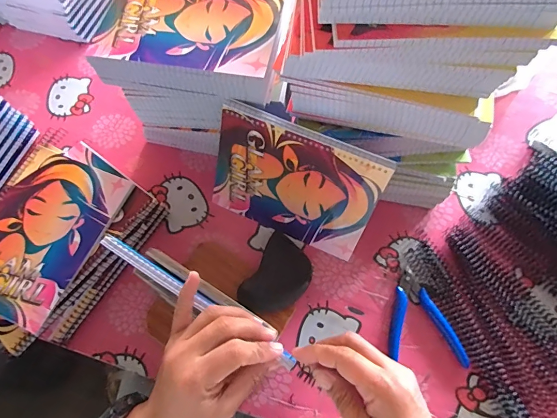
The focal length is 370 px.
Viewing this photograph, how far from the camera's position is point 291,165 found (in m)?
0.433

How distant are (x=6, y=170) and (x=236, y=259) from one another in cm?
35.9

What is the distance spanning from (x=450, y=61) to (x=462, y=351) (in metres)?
0.306

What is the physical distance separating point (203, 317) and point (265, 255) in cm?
18.4

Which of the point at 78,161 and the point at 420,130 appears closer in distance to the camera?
the point at 420,130

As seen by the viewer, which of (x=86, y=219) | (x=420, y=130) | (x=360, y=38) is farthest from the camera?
(x=86, y=219)

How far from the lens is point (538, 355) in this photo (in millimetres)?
431

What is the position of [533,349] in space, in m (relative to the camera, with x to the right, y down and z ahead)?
(0.282, 0.156, 0.433)

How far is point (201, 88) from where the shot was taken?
1.354ft

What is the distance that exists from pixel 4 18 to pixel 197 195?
50.0 cm

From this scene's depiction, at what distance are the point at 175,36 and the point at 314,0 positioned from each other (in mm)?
165

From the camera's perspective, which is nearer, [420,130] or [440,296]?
[420,130]

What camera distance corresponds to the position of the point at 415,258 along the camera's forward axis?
48.1 cm

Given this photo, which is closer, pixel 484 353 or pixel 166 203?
pixel 484 353

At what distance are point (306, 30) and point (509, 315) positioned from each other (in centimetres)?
38.7

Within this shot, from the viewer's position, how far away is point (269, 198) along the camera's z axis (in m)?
0.476

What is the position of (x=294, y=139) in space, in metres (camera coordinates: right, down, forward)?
(0.017, -0.076, 0.412)

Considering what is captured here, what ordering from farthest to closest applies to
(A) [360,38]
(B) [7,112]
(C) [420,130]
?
(B) [7,112] > (C) [420,130] > (A) [360,38]

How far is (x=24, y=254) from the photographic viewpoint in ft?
1.373

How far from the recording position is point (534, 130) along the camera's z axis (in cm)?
56.7

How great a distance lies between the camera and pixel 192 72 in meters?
0.389

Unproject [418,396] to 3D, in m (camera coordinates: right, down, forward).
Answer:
(0.094, 0.127, 0.259)

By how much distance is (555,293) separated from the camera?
469 mm
